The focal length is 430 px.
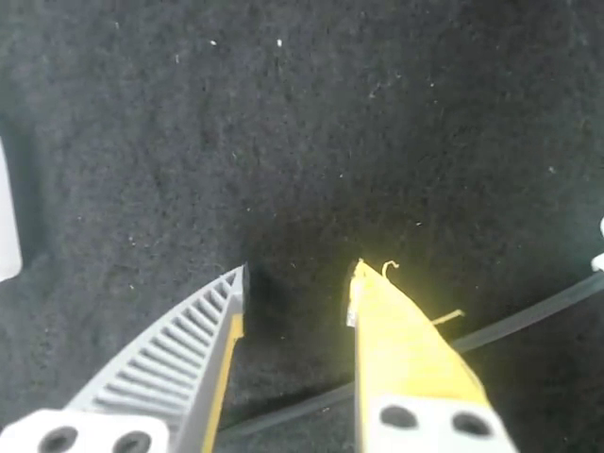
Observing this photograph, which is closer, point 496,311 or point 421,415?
point 421,415

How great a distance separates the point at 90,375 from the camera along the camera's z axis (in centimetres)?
13.1

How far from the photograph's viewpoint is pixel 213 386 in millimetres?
88

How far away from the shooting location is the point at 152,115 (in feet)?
0.41

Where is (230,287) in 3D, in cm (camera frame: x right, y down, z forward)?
(-1.5, 1.7, 10.9)

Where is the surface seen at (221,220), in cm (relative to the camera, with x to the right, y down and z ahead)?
(-2.1, 0.0, 12.8)

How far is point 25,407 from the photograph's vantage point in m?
0.13

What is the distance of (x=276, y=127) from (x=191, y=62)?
0.101ft

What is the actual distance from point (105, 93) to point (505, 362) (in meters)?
0.14

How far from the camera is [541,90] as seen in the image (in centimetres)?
12.6

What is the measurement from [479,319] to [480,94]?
0.218 feet

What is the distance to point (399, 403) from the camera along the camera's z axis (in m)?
0.07

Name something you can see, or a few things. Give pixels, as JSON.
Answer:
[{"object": "black cable", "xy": [510, 326]}]

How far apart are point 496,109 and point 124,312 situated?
0.412 ft

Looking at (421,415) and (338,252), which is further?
(338,252)

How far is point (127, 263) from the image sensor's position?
128 mm

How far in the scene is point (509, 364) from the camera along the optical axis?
0.427ft

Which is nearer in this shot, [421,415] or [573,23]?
[421,415]
